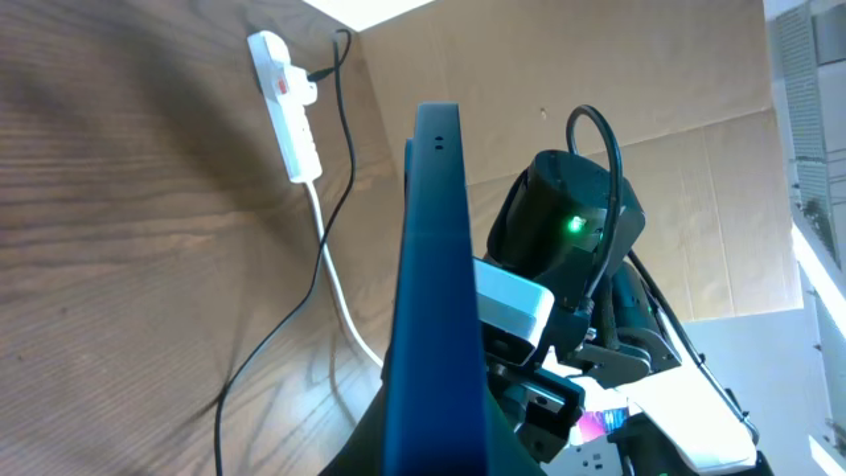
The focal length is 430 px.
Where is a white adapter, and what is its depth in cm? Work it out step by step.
Location: (288, 91)
Opposite edges: (271, 33), (316, 177)
Size in pixels = √((316 − 271)² + (177 − 33)²) = 151 px
Real size ≈ 20.3 cm
Distance = focal length × real size ÷ size in pixels = 430 × 20.3 ÷ 151 = 57.8 cm
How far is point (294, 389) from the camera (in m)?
0.52
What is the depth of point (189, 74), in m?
0.46
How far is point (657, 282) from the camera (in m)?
0.92
